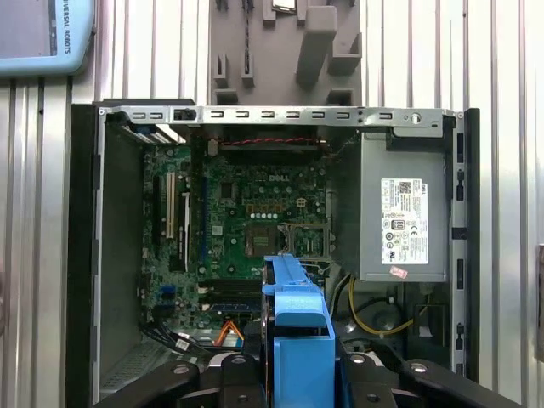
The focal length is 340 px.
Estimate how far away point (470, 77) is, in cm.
47.1
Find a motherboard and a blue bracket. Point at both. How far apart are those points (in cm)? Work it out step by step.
Motherboard: at (218, 214), depth ≈ 44.8 cm
Blue bracket: at (303, 357), depth ≈ 11.7 cm
Gap across the image ≈ 9.1 cm
Depth gap = 44.8 - 11.7 = 33.1 cm
Total distance = √(gap across the image² + depth gap²) = √(9.1² + 33.1²) = 34.3 cm
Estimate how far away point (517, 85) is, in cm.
47.1
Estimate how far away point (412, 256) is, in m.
0.304
